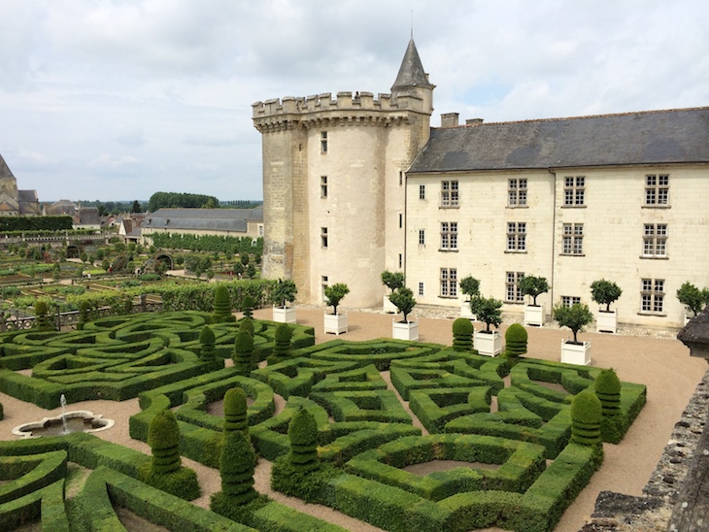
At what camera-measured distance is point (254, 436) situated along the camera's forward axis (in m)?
15.0

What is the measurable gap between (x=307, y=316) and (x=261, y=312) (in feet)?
11.5

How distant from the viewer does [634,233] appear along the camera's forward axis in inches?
1191

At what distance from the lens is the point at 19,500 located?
11969 mm

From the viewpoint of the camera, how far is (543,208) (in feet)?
107

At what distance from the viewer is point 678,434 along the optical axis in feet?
52.6

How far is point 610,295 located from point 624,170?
6699mm

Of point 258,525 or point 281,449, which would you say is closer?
point 258,525

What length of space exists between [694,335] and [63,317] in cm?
3102

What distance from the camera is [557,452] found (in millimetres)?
14648

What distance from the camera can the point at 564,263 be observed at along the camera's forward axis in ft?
106

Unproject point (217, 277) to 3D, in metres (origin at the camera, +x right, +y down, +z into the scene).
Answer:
(-13.19, 1.07, 55.97)

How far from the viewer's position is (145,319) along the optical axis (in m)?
29.6

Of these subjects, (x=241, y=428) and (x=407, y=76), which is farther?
(x=407, y=76)

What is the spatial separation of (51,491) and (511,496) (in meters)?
9.67

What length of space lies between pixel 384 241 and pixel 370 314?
5.24 meters

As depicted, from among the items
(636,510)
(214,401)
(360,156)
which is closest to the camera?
(636,510)

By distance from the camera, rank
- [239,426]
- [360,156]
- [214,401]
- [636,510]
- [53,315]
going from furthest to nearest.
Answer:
1. [360,156]
2. [53,315]
3. [214,401]
4. [239,426]
5. [636,510]

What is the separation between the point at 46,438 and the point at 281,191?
26.0 meters

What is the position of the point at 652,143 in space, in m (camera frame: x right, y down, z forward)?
(15.55, -6.42, 30.47)

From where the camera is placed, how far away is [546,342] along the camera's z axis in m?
27.8

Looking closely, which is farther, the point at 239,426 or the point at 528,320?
the point at 528,320

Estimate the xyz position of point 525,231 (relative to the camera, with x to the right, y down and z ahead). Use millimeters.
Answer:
(9780, -1967, 33281)
